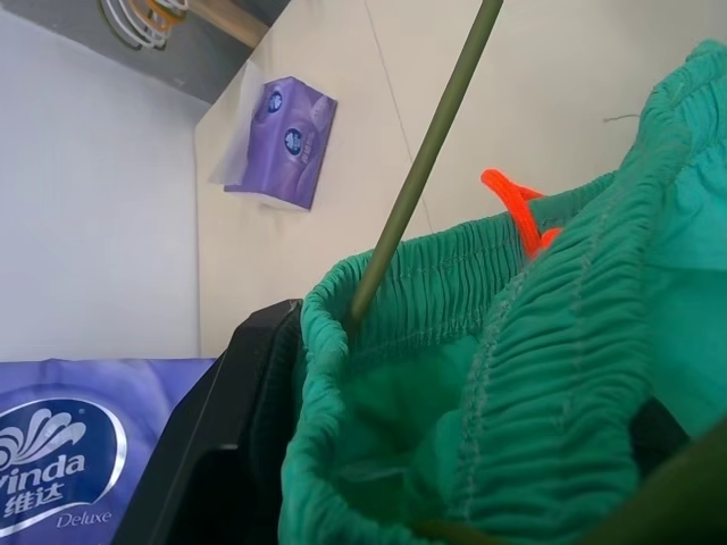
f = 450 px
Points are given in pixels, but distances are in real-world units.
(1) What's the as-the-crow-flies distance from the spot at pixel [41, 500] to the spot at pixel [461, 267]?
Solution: roughly 39.4 cm
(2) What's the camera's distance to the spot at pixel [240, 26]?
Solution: 64.4 cm, roughly.
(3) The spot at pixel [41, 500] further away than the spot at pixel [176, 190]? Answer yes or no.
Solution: No
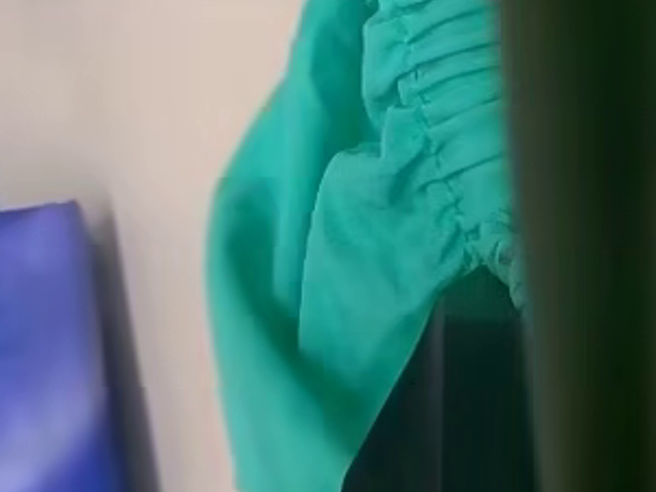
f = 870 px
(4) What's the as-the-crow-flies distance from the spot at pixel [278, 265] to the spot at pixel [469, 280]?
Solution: roughly 4.6 cm
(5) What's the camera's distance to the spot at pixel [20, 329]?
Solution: 43.3 cm, roughly.
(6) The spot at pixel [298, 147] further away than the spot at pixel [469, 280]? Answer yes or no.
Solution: Yes
